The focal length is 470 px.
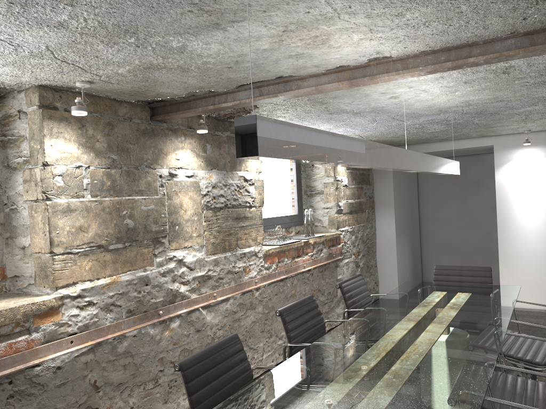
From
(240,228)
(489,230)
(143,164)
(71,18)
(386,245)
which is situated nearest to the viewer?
(71,18)

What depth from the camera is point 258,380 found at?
209 cm

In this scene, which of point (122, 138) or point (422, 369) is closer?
point (422, 369)

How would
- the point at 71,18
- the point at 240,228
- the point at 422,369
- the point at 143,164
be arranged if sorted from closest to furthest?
the point at 71,18, the point at 422,369, the point at 143,164, the point at 240,228

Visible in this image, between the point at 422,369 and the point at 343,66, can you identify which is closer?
the point at 422,369

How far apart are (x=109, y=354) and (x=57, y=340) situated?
360mm

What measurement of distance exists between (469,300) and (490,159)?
4456 mm

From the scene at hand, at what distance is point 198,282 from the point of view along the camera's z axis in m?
3.38

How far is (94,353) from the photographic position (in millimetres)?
2598

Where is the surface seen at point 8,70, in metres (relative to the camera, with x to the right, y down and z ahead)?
(-1.19, -0.60, 2.13)

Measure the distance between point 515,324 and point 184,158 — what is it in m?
4.08

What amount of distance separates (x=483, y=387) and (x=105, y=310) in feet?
6.43

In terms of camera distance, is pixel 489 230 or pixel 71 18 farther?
pixel 489 230

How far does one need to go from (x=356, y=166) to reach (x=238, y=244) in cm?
199

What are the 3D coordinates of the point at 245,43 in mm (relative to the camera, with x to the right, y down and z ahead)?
(-114, -659, 1932)

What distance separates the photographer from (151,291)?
117 inches

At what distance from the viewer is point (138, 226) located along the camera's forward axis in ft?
9.54

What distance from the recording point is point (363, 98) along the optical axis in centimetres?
317

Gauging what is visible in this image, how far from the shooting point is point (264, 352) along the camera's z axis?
406 centimetres

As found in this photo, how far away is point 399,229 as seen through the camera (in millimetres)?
6743

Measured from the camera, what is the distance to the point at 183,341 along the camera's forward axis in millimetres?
3216

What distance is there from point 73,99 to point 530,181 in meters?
5.26

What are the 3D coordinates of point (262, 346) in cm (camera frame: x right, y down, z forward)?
(-9, 121, 403)
